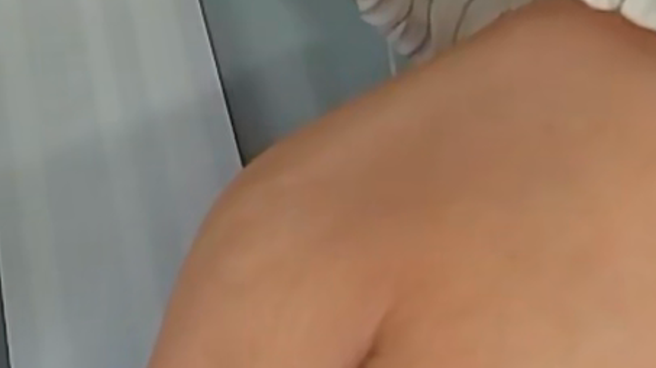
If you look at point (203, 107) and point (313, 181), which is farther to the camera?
point (203, 107)

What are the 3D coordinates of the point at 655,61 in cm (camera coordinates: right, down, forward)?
(2.6, -1.0, 7.1)

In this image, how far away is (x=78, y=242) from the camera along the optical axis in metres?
0.123

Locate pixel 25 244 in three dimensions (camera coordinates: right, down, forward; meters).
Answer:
(-0.042, 0.008, 0.123)

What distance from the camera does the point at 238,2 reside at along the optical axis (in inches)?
5.66

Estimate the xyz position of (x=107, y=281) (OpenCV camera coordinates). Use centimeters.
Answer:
(-2.9, 1.3, 12.0)

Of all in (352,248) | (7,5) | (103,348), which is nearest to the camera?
(352,248)

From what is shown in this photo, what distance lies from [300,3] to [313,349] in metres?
0.088

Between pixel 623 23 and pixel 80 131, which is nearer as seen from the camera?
pixel 623 23

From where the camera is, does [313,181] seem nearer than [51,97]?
Yes

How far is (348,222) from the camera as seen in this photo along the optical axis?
6.6 centimetres

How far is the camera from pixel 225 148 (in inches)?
4.92

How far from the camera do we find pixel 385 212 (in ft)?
0.217

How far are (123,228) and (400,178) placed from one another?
65 mm

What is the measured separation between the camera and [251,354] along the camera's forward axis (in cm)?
6.8

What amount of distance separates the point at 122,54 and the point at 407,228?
0.080m

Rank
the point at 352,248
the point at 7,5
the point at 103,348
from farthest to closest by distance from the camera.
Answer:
the point at 7,5, the point at 103,348, the point at 352,248

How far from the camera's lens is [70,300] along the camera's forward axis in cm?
12.0

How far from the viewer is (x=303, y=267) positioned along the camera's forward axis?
0.217ft

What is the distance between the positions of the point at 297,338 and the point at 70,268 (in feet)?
0.213

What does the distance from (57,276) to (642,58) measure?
8.2 cm

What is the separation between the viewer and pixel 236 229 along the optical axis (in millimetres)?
70
